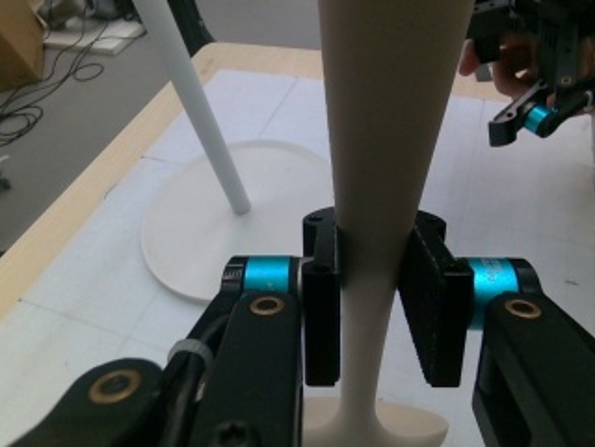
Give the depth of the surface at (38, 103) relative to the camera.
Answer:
181.5 cm, roughly.
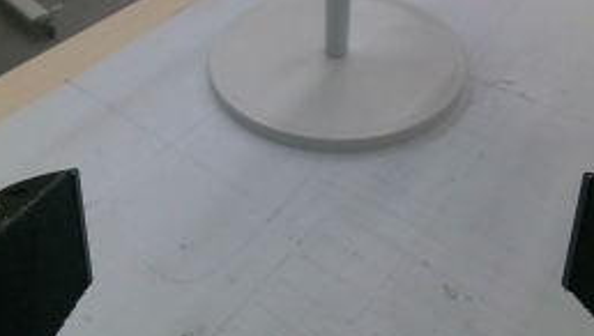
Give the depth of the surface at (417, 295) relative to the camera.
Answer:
27.8 cm, roughly.
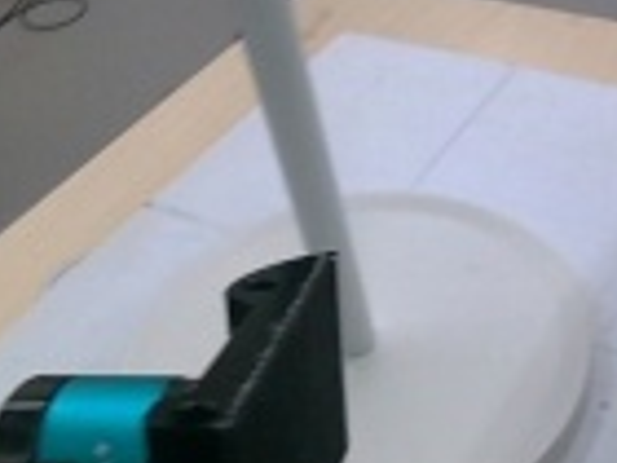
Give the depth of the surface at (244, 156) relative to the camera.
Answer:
56.6 cm, roughly.
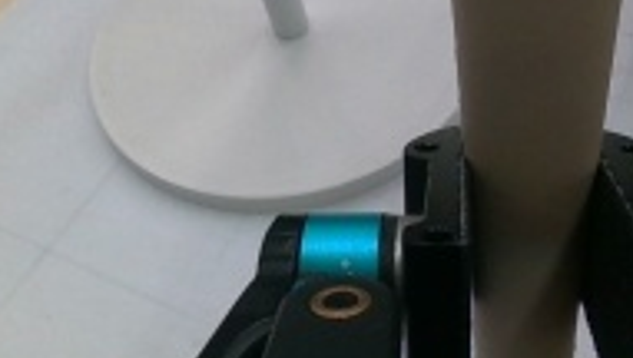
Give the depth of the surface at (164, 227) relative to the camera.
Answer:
34.6 cm, roughly.
